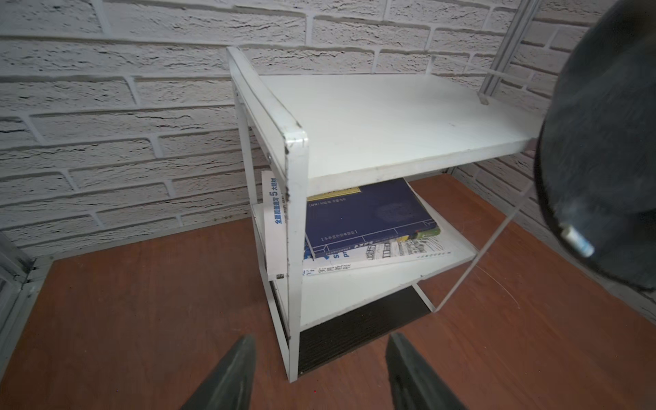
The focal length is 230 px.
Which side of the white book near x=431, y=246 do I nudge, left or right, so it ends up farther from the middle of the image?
left
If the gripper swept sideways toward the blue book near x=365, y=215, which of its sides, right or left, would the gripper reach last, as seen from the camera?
right
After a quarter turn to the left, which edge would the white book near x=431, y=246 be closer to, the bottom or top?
top
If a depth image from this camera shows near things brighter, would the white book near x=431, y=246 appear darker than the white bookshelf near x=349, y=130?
yes
